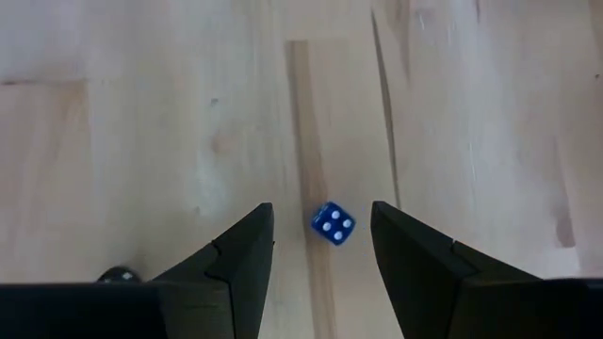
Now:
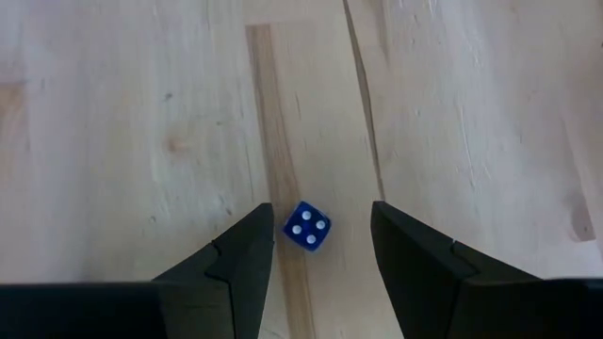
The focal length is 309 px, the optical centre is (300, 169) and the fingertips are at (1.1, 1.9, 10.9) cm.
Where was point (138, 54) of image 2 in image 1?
[188, 61]
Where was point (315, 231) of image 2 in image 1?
[341, 228]
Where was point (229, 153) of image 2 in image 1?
[266, 155]
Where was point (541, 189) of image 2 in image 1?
[532, 201]
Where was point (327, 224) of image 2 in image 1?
[352, 223]
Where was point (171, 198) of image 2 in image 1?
[213, 192]
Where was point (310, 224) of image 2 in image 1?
[337, 222]
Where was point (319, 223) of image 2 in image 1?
[346, 222]
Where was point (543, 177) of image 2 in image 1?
[534, 190]
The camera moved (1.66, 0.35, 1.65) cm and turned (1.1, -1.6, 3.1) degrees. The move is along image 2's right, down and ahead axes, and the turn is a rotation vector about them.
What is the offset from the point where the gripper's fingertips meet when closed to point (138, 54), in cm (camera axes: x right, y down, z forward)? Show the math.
In image 1: (188, 61)
Lens distortion: small
Corrected for the turn = (188, 61) rotated by (-1.1, 1.6, -3.1) degrees = (193, 75)
Parallax in x = 193 − 138 = 55 px
Pixels from centre = 193 − 300 = -107 px
Depth = (focal length × move right − pixels from centre × move ahead) / parallax = (309 × 1.66 − (-107) × 1.65) / 55 = (512.94 − (-176.55)) / 55 = 689.49 / 55 = 12.5 cm
Right of the camera ≈ -6.7 cm
Down from the camera ≈ -4.7 cm
Offset = (right, down, depth) − fingertips = (-6.7, -4.7, 12.5) − (1.1, 1.9, 10.9) = (-7.8, -6.6, 1.6) cm
Is that point where the fingertips would close? no
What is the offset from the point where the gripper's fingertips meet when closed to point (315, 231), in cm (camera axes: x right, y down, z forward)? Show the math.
In image 1: (341, 228)
Lens distortion: small
Corrected for the turn = (341, 228) rotated by (-1.1, 1.6, -3.1) degrees = (353, 232)
Parallax in x = 353 − 315 = 38 px
Pixels from centre = 353 − 300 = 53 px
Depth = (focal length × move right − pixels from centre × move ahead) / parallax = (309 × 1.66 − 53 × 1.65) / 38 = (512.94 − 87.45) / 38 = 425.49 / 38 = 11.2 cm
Right of the camera = (x − centre x) × depth / focal length = (315 − 300) × 11.2 / 309 = 0.5 cm
Down from the camera = (y − centre y) × depth / focal length = (231 − 169) × 11.2 / 309 = 2.2 cm
Offset = (right, down, depth) − fingertips = (0.5, 2.2, 11.2) − (1.1, 1.9, 10.9) = (-0.6, 0.3, 0.3) cm
Is that point where the fingertips would close? yes
